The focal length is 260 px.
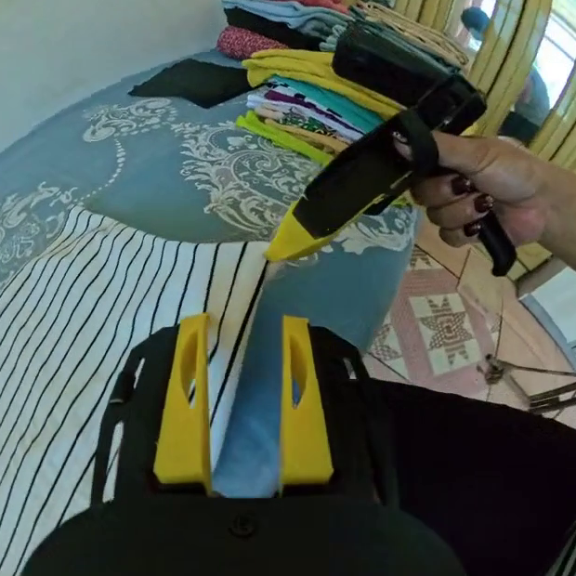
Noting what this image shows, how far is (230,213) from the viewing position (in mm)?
349

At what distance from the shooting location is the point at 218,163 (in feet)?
1.334

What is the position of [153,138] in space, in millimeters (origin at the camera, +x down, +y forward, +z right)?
(-310, 431, -251)

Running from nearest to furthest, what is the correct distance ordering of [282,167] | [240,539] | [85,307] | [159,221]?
[240,539]
[85,307]
[159,221]
[282,167]

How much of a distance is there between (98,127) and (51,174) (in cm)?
17.9

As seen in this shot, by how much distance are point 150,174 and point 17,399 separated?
38.2 cm

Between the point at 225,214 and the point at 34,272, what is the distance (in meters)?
0.283

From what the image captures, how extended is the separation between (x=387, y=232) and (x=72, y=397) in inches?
18.80

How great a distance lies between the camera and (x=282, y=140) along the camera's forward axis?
0.458m

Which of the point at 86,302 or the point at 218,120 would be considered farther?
the point at 218,120

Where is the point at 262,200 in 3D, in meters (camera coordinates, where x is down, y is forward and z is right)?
(-0.130, 0.373, -0.034)

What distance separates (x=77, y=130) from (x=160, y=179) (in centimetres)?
36.8

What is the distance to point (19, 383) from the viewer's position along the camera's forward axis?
0.171 meters

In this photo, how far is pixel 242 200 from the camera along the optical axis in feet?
1.203

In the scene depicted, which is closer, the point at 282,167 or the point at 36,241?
the point at 36,241

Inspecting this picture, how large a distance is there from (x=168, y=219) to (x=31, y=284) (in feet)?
0.702

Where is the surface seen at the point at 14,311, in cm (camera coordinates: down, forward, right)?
(1.5, 20.9, -34.7)

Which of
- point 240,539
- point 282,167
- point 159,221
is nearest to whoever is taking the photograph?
point 240,539

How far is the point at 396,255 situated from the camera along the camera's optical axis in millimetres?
387

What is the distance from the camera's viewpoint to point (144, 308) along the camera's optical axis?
0.251 meters

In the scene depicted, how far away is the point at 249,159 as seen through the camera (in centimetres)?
42.6

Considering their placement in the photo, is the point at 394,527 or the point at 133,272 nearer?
the point at 394,527

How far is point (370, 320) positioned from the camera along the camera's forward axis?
12.56 inches
